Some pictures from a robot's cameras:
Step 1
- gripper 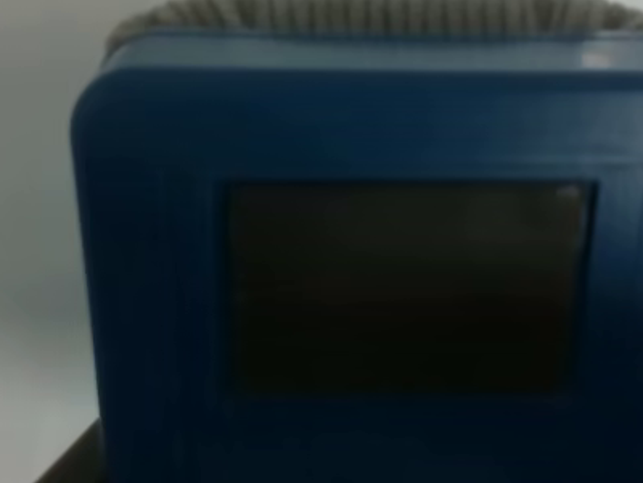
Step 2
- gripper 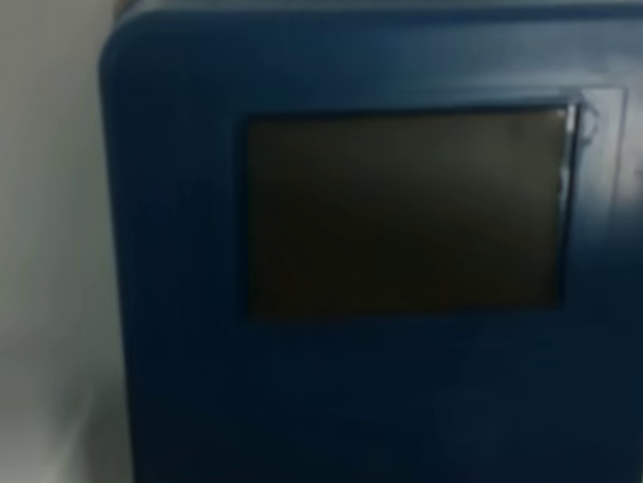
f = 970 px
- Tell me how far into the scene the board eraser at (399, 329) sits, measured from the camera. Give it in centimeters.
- about 9.7 cm
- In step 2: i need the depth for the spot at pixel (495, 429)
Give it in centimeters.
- about 10.1 cm
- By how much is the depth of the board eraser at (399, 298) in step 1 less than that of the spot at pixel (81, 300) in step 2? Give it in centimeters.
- 2.9 cm
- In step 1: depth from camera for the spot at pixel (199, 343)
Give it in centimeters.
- about 8.6 cm
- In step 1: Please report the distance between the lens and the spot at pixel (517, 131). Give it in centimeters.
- about 7.9 cm
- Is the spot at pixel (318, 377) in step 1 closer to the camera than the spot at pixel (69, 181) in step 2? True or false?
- true
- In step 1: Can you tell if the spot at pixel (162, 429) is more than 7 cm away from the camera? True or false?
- true
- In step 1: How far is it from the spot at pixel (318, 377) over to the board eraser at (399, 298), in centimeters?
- about 1.0 cm
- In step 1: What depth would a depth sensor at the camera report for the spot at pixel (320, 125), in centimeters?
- about 7.8 cm
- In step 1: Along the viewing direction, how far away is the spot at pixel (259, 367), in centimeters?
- about 8.7 cm
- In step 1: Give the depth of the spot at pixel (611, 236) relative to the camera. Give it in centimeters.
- about 8.2 cm
